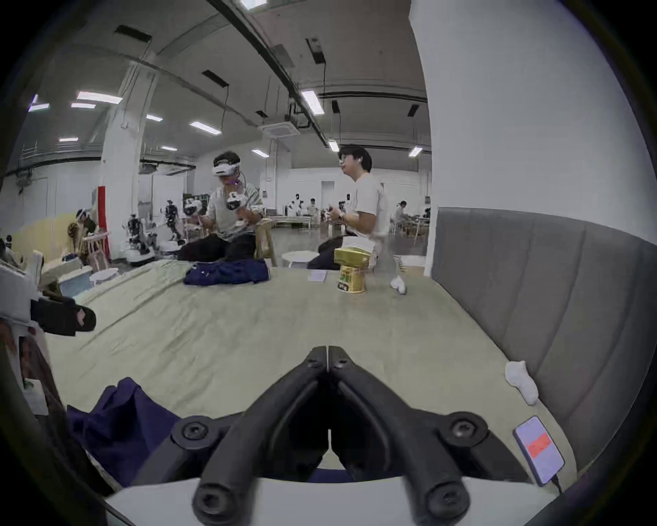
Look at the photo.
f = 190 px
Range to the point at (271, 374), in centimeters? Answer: Roughly 35.3 cm.
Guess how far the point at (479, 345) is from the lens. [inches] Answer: Roughly 16.0 in.
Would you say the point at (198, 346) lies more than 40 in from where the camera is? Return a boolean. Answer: False
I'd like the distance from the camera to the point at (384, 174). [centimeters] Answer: Roughly 804.3 cm.
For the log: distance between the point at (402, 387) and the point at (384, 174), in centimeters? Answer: Roughly 916.0 cm.
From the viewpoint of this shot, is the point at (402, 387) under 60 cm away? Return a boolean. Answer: True
